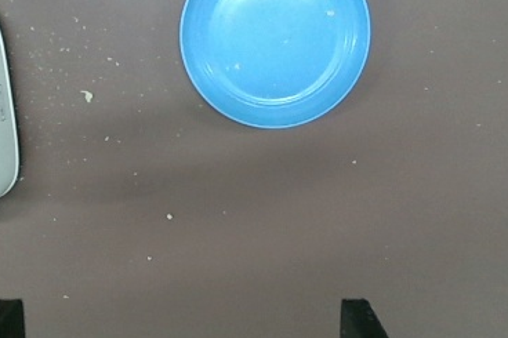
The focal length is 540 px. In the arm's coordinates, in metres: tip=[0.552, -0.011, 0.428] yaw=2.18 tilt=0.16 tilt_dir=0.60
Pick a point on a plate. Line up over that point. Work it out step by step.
Plate: pixel (276, 18)
Where the gripper would land: (209, 69)
Error right in the picture ≈ 0.072 m
Error up in the picture ≈ 0.052 m
Picture right, in the arm's axes = (cos(yaw), sin(yaw)) = (cos(2.18), sin(2.18)) = (-0.572, 0.820)
Picture up, in the arm's axes = (-sin(yaw), cos(yaw)) = (-0.820, -0.572)
Move = error right × picture right + error up × picture up = 0.072 × (-0.572, 0.820) + 0.052 × (-0.820, -0.572) = (-0.084, 0.029) m
Goal = tip + move = (0.552, -0.011) + (-0.084, 0.029) = (0.468, 0.018) m
Length of the move = √((-0.084)² + 0.029²) = 0.089 m
Lined up already (within 0.02 m)? 0.089 ≥ 0.02, so no
